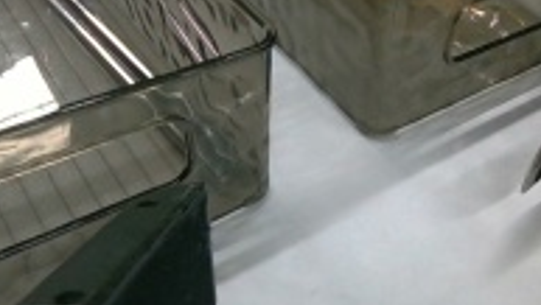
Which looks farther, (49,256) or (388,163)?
(388,163)

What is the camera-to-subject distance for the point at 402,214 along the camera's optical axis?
0.24 metres

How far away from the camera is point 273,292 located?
0.22m

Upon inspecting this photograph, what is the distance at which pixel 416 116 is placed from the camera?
0.898ft

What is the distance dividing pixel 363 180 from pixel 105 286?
0.632ft

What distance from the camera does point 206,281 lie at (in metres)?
0.10

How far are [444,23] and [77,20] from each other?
0.19 m

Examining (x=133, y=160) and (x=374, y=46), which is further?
(x=133, y=160)

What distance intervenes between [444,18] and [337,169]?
0.08 metres

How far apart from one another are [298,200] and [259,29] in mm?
76

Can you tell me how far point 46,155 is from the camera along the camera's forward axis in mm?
178

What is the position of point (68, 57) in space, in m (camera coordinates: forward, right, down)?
(0.308, -0.091, -0.044)

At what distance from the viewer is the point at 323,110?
28.5cm

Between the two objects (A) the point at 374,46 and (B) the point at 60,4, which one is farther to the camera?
(B) the point at 60,4

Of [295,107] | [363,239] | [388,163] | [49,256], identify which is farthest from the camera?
[295,107]

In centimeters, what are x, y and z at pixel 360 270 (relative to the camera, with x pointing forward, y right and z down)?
(22.4, 3.4, 4.4)

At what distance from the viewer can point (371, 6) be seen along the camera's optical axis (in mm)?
230

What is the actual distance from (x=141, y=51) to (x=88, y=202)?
92mm

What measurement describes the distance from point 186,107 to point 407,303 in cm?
10.2

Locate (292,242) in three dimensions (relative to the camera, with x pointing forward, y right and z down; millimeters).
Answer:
(234, 9, 34)

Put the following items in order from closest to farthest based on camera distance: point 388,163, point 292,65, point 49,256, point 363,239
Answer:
point 49,256 → point 363,239 → point 388,163 → point 292,65

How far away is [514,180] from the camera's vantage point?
0.25 meters

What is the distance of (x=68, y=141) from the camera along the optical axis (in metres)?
0.18
